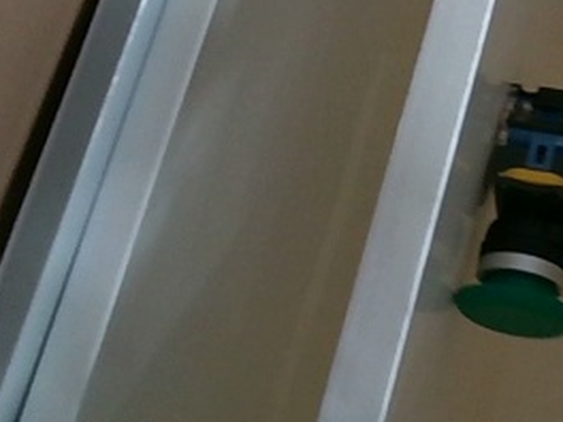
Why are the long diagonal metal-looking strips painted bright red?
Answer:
They aren't red; the long diagonal strips are a pale silvery grey.
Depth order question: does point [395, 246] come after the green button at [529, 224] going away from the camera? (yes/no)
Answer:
No.
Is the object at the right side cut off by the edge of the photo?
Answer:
Yes, part of it runs past the right edge of the photo.
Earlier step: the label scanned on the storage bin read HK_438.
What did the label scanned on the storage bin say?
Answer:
HK_438
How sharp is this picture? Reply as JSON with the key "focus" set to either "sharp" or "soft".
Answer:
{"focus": "soft"}
